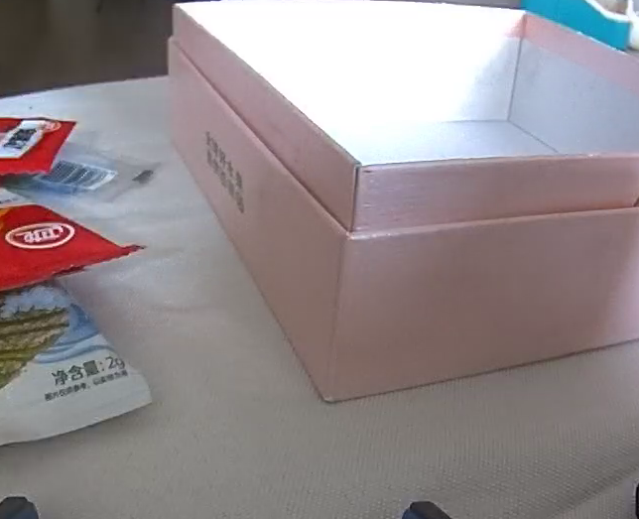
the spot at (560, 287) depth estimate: 20.5 centimetres.
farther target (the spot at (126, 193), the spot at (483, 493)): The spot at (126, 193).
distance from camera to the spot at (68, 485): 16.0 centimetres.
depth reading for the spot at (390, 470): 17.5 centimetres.
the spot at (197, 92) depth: 27.9 centimetres.
